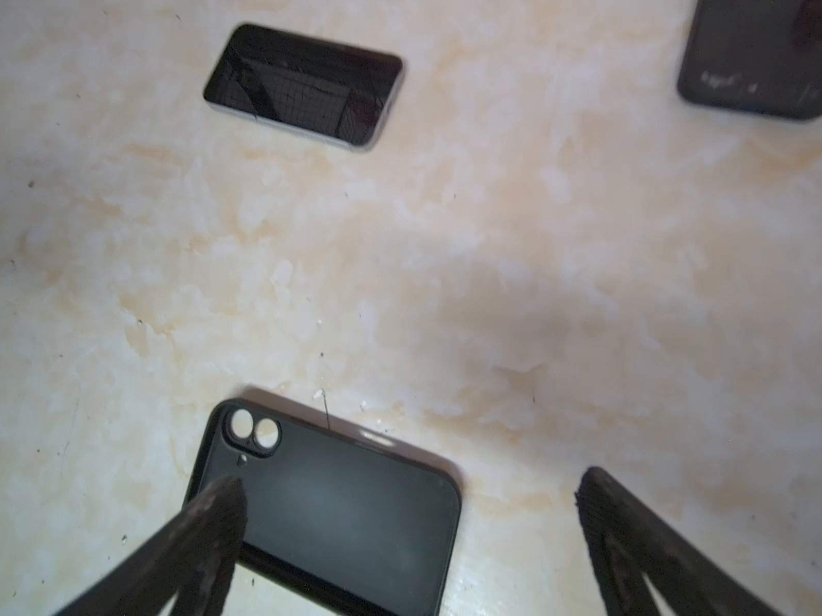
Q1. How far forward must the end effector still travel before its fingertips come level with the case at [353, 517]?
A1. 5.3 cm.

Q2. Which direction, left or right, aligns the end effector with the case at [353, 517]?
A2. Left.

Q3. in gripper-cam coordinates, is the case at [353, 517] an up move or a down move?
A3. Down.

